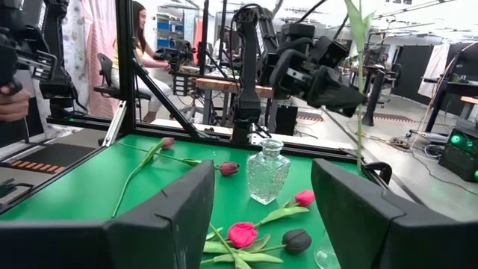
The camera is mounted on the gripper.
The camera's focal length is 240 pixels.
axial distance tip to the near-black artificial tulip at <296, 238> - 19.5 cm.
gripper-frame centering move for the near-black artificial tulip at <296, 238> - Right 7.9 cm, then down 22.8 cm.
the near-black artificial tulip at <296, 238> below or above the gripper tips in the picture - Below.
